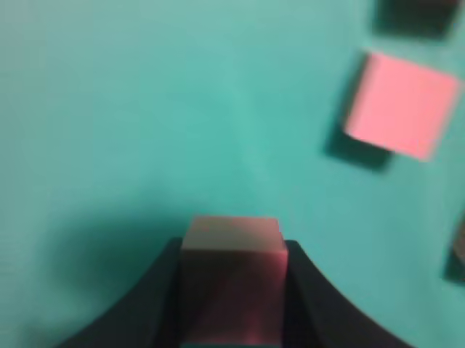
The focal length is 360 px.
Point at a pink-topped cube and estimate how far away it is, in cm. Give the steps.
Pixel: (404, 101)
Edge pixels: (388, 149), (417, 64)
Apparent size = sqrt((417 - 388)^2 + (149 - 64)^2) = 90 px
Actual size: about 3.5 cm
Depth = focal length * actual size / apparent size = 360 * 3.5 / 90 = 14.0 cm
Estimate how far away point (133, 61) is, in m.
0.174
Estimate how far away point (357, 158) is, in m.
0.176
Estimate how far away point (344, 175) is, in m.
0.180
